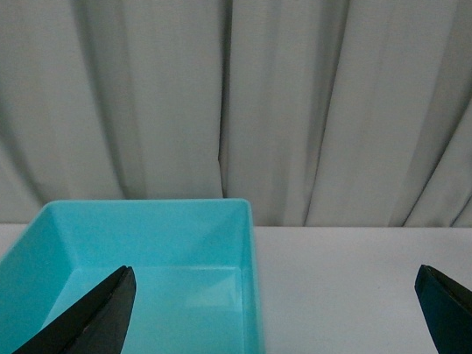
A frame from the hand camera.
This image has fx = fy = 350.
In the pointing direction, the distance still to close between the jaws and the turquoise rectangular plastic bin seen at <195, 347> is 0.154 m.
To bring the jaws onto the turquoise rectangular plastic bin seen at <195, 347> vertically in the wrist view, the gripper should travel 0.245 m down.
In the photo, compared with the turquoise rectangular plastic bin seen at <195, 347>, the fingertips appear higher.
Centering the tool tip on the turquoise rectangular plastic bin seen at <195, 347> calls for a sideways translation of 0.053 m to the left.
